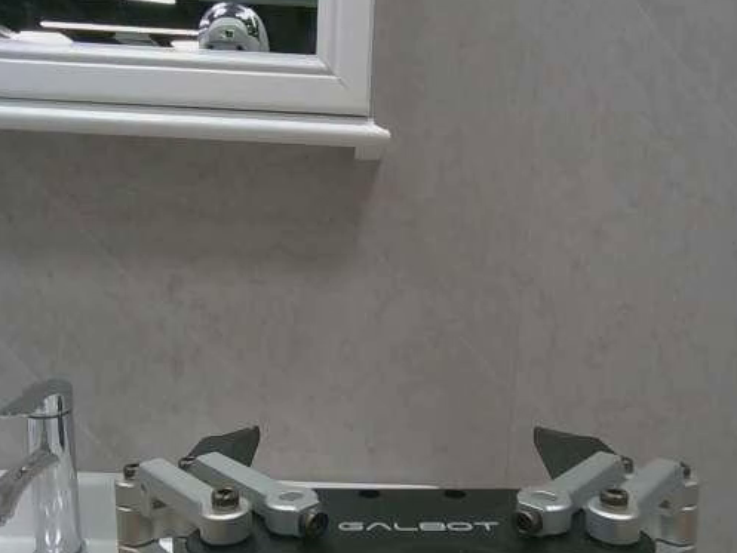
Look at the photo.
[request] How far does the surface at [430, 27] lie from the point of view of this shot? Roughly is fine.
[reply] Around 61 centimetres.
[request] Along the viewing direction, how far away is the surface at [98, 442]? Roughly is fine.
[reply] Around 64 centimetres.
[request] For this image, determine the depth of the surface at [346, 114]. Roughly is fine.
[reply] Around 51 centimetres.
